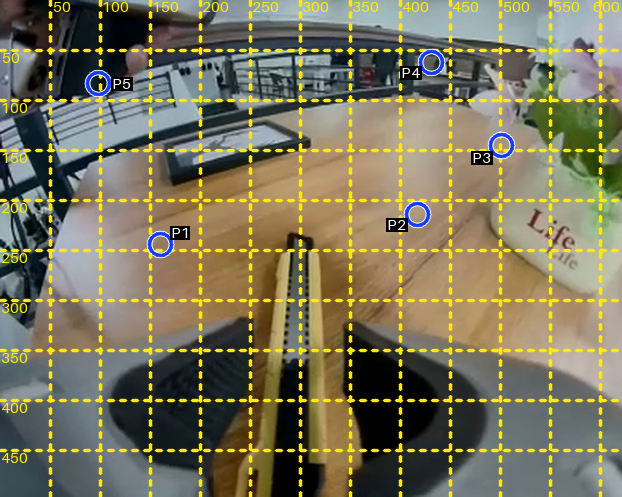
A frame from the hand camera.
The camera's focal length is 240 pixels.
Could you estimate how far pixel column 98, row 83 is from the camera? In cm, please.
10.4

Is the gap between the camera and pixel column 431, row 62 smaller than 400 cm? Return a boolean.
True

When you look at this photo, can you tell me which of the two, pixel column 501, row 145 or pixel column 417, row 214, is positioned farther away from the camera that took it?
pixel column 501, row 145

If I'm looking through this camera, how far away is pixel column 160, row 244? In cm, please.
18.9

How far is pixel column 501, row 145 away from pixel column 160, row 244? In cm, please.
54.9

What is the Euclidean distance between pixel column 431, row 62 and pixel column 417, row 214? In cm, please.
285.7

